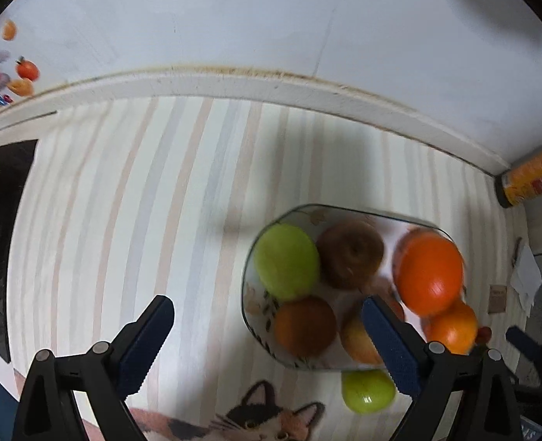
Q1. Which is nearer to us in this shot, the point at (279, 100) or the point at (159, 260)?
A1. The point at (159, 260).

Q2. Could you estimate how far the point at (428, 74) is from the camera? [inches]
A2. Approximately 7.4 inches.

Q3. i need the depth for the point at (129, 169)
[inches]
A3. Approximately 9.6 inches.

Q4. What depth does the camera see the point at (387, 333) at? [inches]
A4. Approximately 3.2 inches.

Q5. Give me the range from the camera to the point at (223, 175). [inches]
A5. Approximately 9.9 inches.

